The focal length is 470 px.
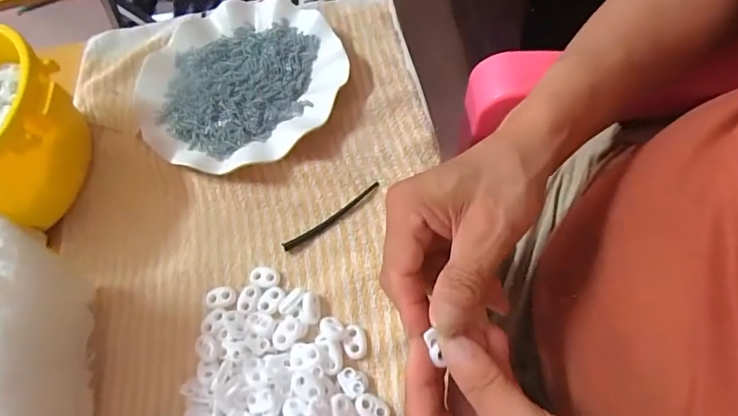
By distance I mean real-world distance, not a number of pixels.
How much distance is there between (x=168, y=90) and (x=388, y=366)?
0.30 metres

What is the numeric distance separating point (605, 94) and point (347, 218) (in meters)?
0.19

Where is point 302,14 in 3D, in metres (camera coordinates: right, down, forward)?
(-0.062, -0.179, 0.430)

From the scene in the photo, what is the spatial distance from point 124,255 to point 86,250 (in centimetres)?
3.1

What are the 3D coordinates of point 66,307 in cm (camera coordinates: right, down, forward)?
(-20.0, 6.5, 29.9)

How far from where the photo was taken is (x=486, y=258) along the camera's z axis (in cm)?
24.4

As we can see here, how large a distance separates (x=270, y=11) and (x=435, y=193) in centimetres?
28.9

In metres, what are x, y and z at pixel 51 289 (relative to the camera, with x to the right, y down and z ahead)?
(-0.203, 0.052, 0.290)

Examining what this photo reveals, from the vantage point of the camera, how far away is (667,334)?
0.23 meters

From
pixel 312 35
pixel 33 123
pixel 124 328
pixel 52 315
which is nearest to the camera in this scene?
pixel 52 315

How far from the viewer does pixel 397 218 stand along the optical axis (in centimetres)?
26.0

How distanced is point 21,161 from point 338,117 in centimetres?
23.4

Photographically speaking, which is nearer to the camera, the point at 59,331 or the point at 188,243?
the point at 59,331

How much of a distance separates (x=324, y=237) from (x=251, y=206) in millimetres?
67

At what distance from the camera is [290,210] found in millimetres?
359

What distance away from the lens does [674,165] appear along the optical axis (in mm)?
271

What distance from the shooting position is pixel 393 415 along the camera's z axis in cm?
29.1

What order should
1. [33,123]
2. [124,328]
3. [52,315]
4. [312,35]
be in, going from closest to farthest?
1. [52,315]
2. [33,123]
3. [124,328]
4. [312,35]

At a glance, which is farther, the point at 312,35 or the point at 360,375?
the point at 312,35

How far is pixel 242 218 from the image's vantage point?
0.37 m

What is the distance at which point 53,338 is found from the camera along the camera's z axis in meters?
0.28

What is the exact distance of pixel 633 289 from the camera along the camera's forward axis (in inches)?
9.88
